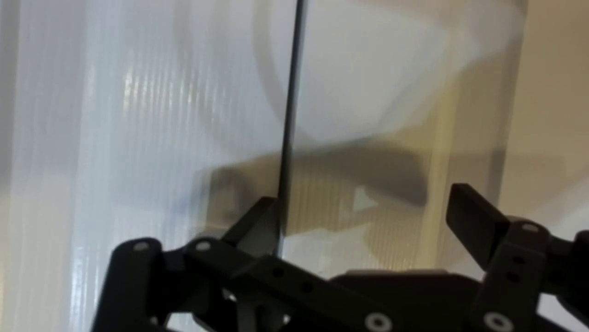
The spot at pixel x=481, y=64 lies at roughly 18.4 cm from the camera.
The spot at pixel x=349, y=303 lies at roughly 7.4 cm from the camera.
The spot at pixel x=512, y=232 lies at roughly 11.4 cm from the camera.
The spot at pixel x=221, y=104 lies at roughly 14.7 cm from the camera.
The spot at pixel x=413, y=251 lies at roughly 18.3 cm from the camera.
